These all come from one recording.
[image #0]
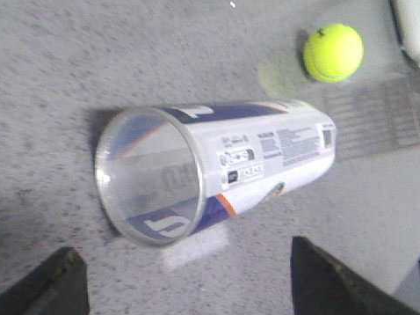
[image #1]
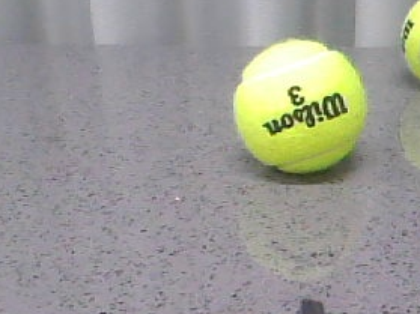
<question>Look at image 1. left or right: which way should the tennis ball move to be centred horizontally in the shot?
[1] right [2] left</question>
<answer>[2] left</answer>
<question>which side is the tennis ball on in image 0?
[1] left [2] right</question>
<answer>[2] right</answer>
